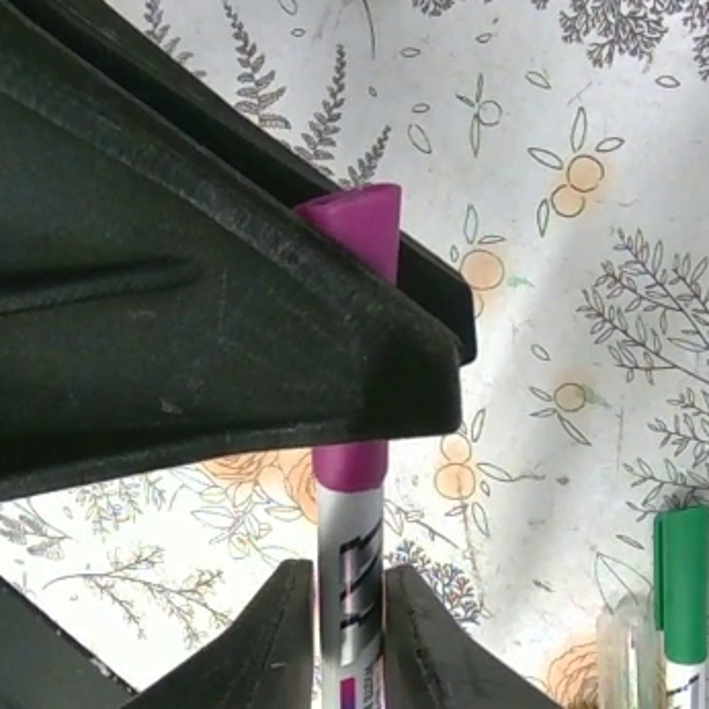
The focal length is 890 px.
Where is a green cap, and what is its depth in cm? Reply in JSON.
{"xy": [685, 525], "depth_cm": 22.4}
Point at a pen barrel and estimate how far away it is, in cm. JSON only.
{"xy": [347, 570], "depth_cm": 13.4}
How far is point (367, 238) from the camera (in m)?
0.11
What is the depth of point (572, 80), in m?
0.23
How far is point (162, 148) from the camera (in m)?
0.10
